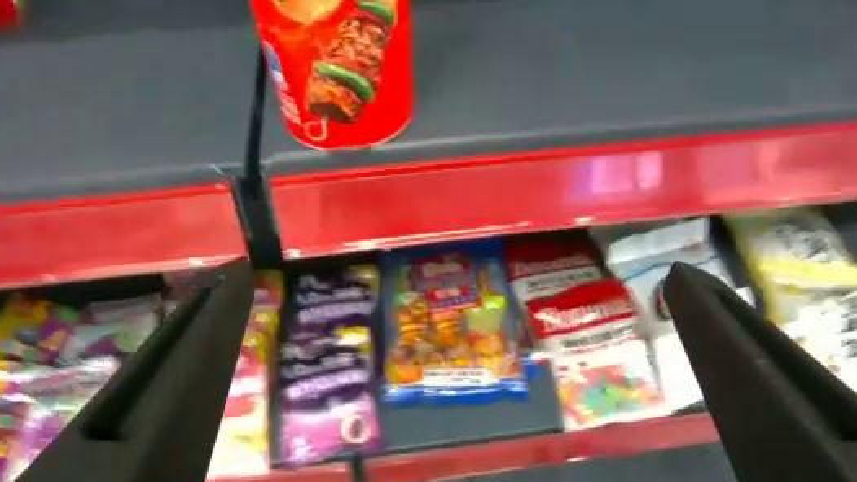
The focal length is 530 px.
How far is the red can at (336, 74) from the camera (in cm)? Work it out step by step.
Real size ≈ 6.1 cm
Edges: (271, 74), (411, 74)
Apparent size = 411 - 271 = 140 px
Depth = focal length * real size / apparent size = 530 * 6.1 / 140 = 23.1 cm
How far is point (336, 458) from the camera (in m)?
0.556
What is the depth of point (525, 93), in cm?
27.0
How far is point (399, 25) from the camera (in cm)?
21.7
